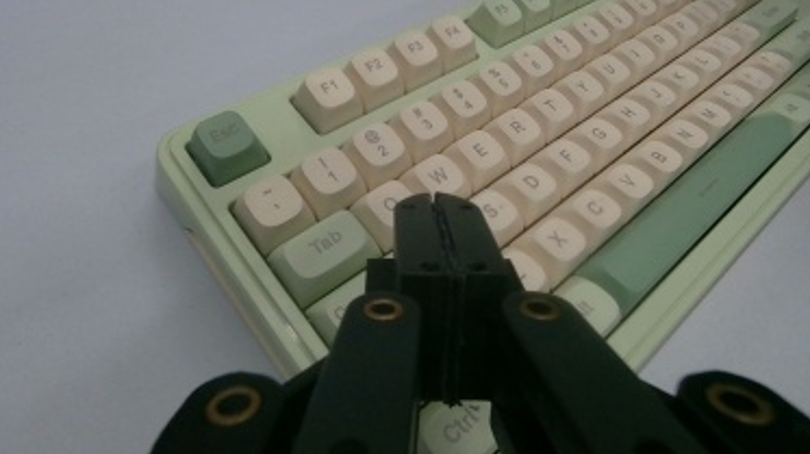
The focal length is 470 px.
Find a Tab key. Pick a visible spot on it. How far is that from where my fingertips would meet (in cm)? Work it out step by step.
Where the fingertips would meet: pixel (422, 238), depth: about 11.4 cm
Tab key: pixel (322, 246), depth: about 12.9 cm
Forward = object depth - fingertip depth = 12.9 - 11.4 = 1.5 cm
Right of the fingertips: about -2.6 cm
Down from the fingertips: about 0.3 cm
Total distance = sqrt(forward^2 + right^2 + down^2) = sqrt(1.5^2 + (-2.6)^2 + 0.3^2) = 3.0 cm
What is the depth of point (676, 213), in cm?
15.0
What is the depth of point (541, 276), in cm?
13.1
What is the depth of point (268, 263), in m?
0.13
